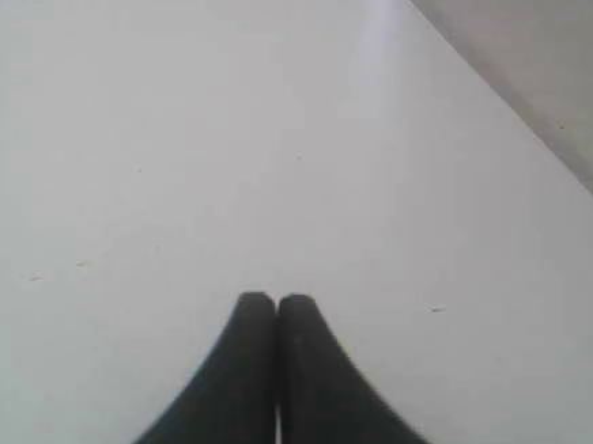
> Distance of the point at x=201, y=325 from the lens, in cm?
approx. 34.0 cm
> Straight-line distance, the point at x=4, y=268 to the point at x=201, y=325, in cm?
approx. 11.7 cm
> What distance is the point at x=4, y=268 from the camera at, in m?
approx. 0.364 m
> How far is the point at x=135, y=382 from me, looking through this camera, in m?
approx. 0.314 m
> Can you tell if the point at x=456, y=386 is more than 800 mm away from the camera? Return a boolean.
false
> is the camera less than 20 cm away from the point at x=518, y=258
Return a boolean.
false
